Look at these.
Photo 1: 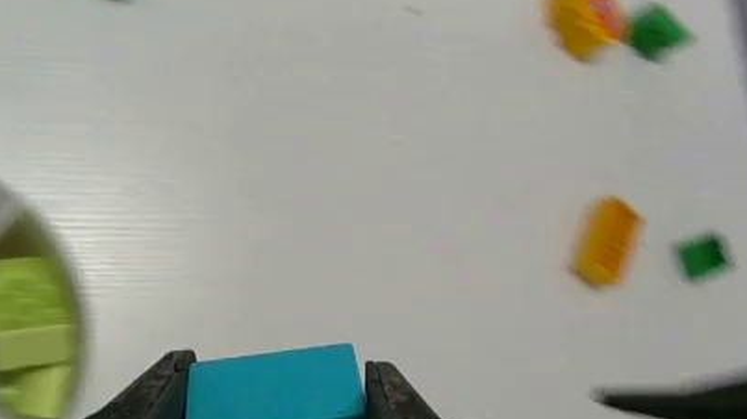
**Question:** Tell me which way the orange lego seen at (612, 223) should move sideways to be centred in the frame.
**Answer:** left

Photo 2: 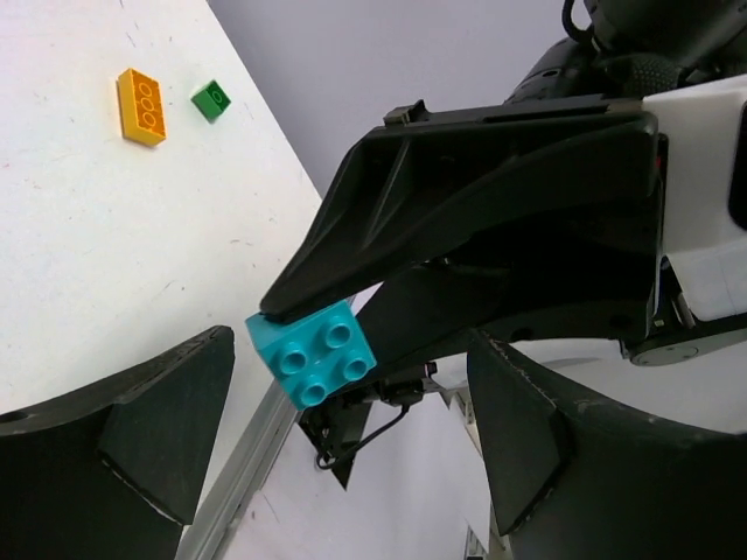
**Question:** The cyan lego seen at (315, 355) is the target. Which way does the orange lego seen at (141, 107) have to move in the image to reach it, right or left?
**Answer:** right

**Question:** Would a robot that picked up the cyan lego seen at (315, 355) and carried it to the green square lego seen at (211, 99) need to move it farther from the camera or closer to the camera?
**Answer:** farther

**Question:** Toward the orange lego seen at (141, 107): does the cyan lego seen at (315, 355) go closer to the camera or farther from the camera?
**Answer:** farther

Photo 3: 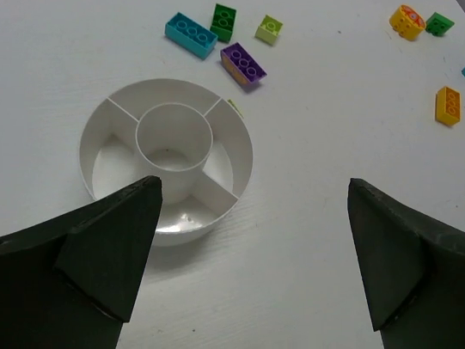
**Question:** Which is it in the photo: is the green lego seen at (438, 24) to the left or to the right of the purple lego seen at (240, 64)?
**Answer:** right

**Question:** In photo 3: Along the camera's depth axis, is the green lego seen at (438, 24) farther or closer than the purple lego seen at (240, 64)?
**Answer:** farther

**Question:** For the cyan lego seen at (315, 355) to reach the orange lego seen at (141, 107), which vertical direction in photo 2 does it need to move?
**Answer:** up

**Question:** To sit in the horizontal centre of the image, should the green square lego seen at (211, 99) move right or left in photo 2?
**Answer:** right

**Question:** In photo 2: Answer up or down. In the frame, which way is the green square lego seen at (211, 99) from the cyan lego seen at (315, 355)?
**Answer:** up

